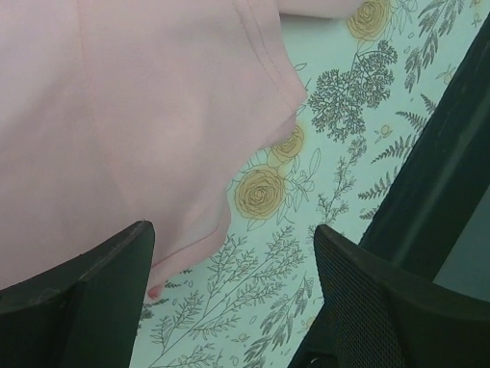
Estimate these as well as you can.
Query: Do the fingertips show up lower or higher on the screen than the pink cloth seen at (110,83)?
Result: Lower
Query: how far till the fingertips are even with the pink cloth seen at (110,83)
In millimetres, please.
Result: 60 mm
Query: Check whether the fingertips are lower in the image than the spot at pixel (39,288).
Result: No
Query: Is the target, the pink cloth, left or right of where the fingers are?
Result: Left
